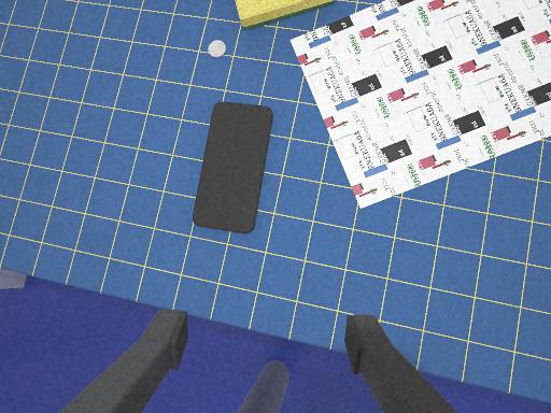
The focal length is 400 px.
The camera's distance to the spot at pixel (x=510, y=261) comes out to 15.5 inches.
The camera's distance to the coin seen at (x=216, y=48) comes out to 18.2 inches.
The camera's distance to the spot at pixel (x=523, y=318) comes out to 15.1 inches.
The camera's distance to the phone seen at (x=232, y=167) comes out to 17.1 inches.
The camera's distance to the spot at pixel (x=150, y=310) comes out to 52.2 inches.
